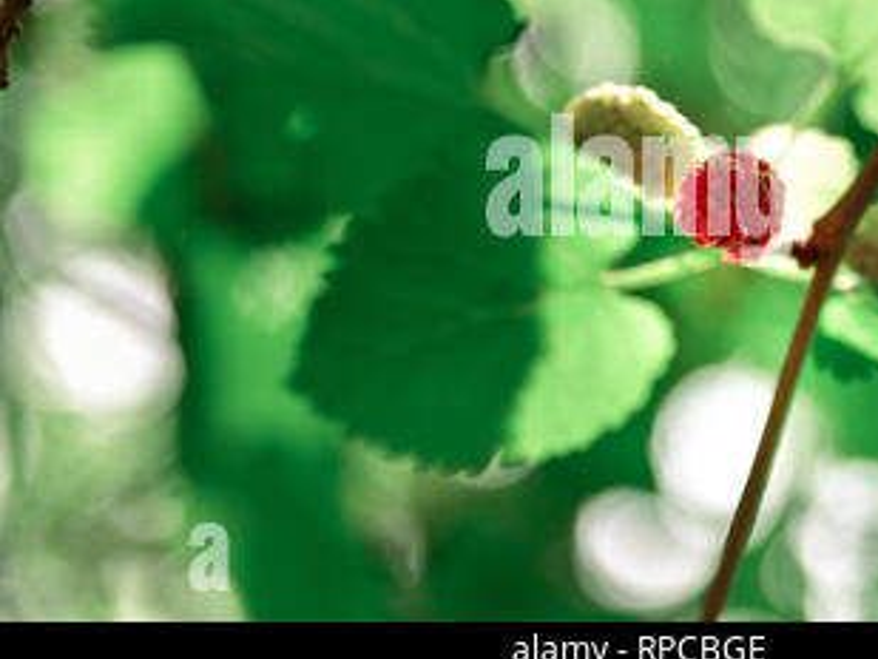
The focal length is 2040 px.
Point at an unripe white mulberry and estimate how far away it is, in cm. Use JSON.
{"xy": [640, 132], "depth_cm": 25.8}
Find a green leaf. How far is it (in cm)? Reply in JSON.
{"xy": [313, 35], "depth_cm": 30.7}
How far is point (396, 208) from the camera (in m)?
0.30
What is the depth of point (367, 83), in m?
0.31
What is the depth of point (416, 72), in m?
0.31
